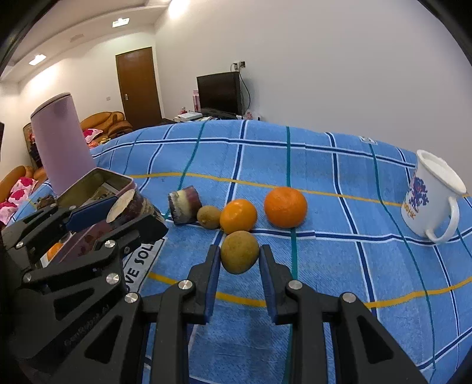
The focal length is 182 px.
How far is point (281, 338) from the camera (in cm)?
10.5
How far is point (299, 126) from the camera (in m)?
1.265
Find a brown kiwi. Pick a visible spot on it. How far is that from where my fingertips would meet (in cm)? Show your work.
Where the fingertips would meet: at (239, 253), depth ≈ 12.9 cm
Brown kiwi: at (240, 251), depth ≈ 10.9 cm
Ahead = object depth - fingertip depth = 10.9 - 12.9 = -2.0 cm
Right of the fingertips ≈ 0.0 cm
Down from the fingertips ≈ -0.7 cm
Straight-line distance = sqrt(ahead^2 + right^2 + down^2) = sqrt((-2.0)^2 + 0.0^2 + (-0.7)^2) = 2.1 cm
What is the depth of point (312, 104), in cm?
108.1
